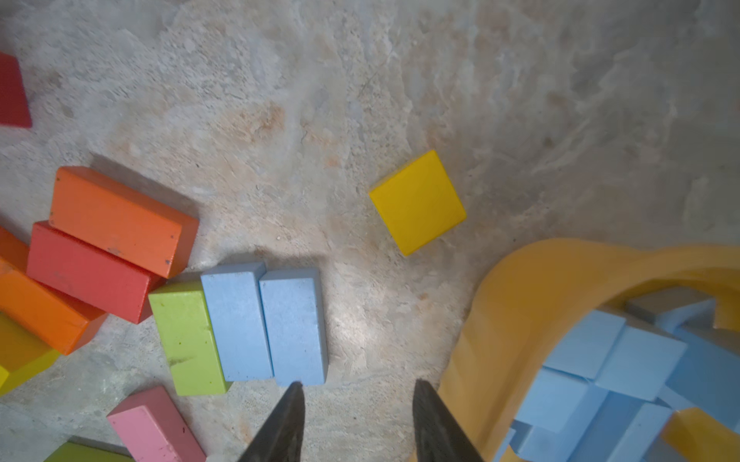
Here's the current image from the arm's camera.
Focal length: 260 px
Prompt: In the wrist view, how should the gripper be shifted to sit in line with the single yellow cube?
Response: Right by 2.3 centimeters / up by 5.4 centimeters

Prompt: If we only count the gripper's forward direction, how far is the single yellow cube from the fingertips?
Response: 3.9 centimeters

Prompt: right shift needed to reach the green brick? (yes/no)
Response: No

Prompt: How far is the green brick in front of your fingers, counting only the gripper's forward direction?
Response: 4.2 centimeters

